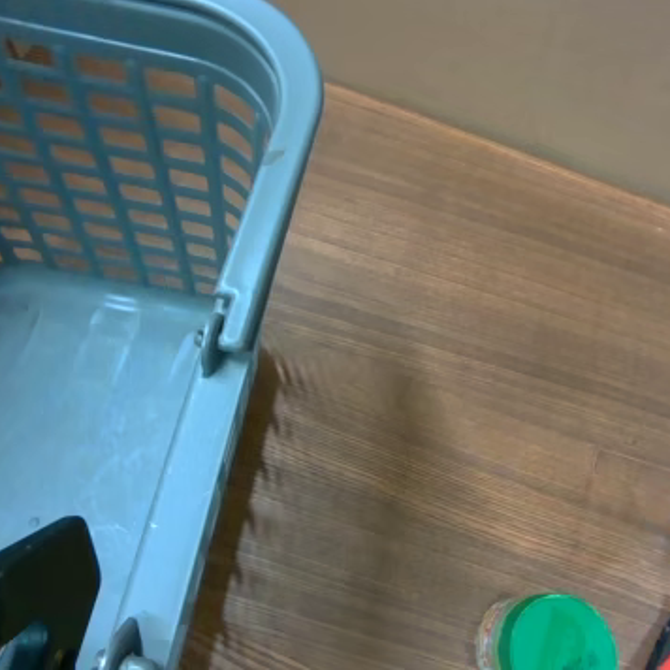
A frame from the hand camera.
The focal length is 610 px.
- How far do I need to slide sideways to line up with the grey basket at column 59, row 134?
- It's 19.1 cm to the left.
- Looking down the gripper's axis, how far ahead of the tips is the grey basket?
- 27.8 cm.
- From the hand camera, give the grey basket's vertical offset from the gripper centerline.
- Looks like 2.4 cm up.
